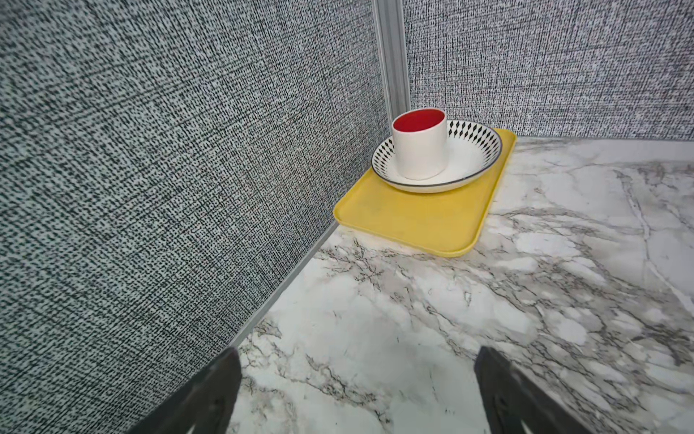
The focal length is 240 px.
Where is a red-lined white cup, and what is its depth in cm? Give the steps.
Position in the image: (420, 133)
Edge pixels: (394, 147), (446, 141)
Apparent size = sqrt((446 - 394)^2 + (147 - 141)^2) = 52 px
Physical size ≈ 7.5 cm
Depth = focal length * physical size / apparent size = 240 * 7.5 / 52 = 34.6 cm
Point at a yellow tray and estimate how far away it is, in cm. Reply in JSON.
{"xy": [437, 222], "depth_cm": 32.8}
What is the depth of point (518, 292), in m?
0.242
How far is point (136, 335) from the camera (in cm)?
25.1
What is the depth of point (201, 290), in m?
0.300
